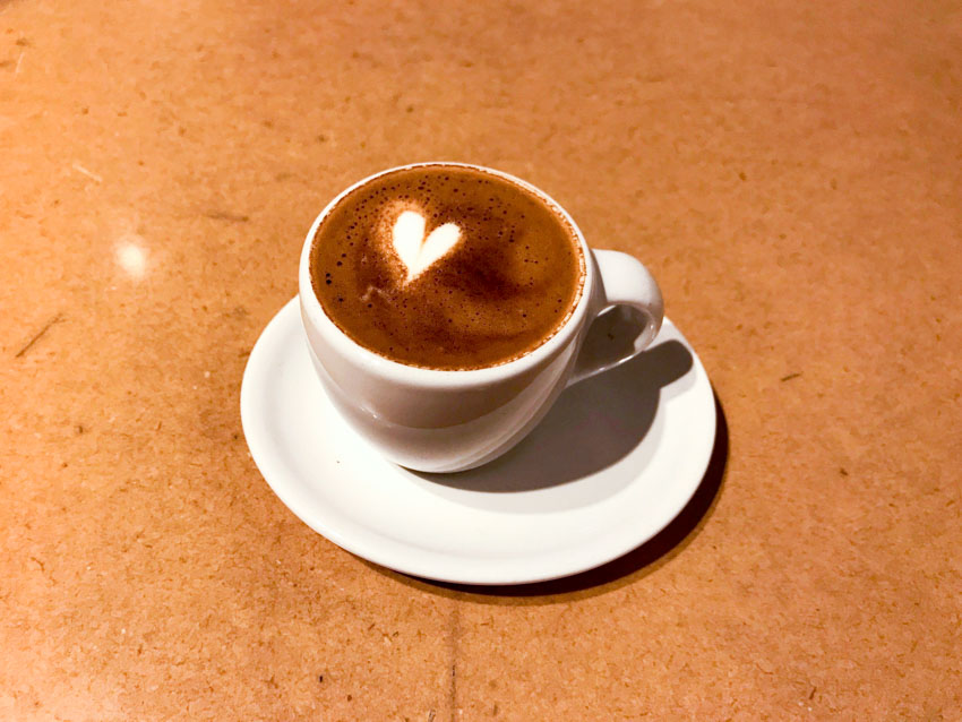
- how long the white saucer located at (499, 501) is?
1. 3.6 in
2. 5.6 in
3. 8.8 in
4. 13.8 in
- 2. 5.6 in
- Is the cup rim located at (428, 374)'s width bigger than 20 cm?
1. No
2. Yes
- 1. No
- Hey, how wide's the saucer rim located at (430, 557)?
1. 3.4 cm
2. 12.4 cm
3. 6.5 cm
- 2. 12.4 cm
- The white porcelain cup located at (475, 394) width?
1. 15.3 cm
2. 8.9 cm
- 2. 8.9 cm
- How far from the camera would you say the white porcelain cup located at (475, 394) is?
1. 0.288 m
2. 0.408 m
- 1. 0.288 m
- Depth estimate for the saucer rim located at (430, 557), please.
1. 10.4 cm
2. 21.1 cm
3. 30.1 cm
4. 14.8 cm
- 3. 30.1 cm
